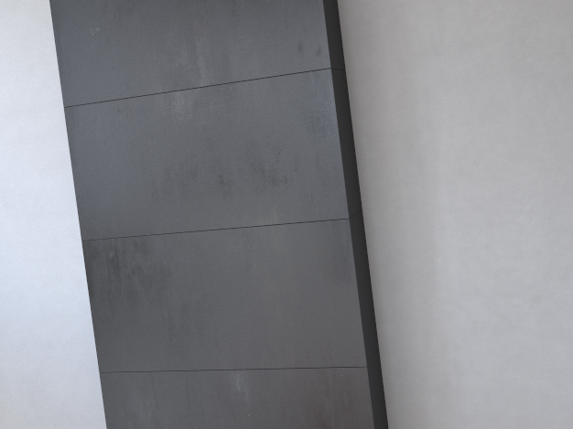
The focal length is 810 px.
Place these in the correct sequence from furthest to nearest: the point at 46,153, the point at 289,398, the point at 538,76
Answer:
the point at 46,153 → the point at 289,398 → the point at 538,76

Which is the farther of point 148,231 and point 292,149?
point 148,231

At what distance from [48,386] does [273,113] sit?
231cm

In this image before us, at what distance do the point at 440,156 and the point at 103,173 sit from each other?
5.81 ft

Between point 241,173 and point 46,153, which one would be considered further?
point 46,153

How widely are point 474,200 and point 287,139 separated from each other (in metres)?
0.98

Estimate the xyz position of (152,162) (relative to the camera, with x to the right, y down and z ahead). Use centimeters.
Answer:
(-70, -27, 423)

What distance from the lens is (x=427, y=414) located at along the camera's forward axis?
4.32m

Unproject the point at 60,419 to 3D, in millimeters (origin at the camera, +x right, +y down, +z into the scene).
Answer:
(-1378, 1248, 4989)

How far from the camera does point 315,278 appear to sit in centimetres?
406

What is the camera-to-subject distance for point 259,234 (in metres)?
4.11

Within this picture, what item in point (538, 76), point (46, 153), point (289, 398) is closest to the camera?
point (538, 76)

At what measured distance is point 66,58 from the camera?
429 cm

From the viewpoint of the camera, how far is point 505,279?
4.11 metres

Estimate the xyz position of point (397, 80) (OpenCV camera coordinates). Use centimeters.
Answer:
(57, -69, 412)

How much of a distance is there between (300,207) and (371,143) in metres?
0.53

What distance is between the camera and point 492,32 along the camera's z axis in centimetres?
396

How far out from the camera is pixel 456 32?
4005 mm

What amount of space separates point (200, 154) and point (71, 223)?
111 cm

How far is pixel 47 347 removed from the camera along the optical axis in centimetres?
495

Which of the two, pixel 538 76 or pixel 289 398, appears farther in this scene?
pixel 289 398

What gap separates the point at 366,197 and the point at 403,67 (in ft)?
2.28

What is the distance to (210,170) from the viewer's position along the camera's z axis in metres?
4.14
